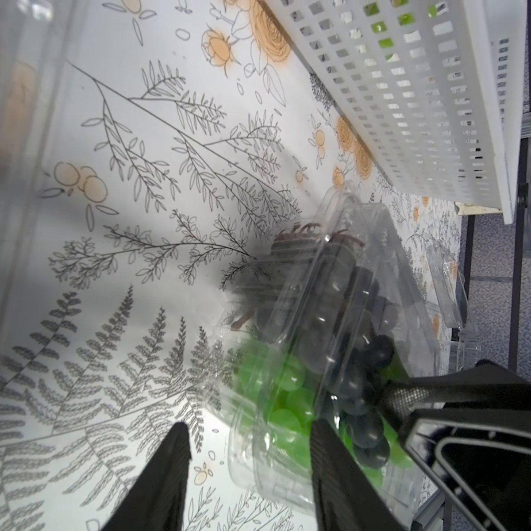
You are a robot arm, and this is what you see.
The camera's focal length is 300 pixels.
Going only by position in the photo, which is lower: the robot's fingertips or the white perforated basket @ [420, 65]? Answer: the robot's fingertips
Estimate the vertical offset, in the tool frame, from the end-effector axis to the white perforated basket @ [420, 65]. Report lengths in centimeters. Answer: 10.5 cm up
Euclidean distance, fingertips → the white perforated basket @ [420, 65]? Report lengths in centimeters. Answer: around 19.2 cm
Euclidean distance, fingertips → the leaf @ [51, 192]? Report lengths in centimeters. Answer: around 10.3 cm
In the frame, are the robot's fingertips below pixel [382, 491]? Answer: no
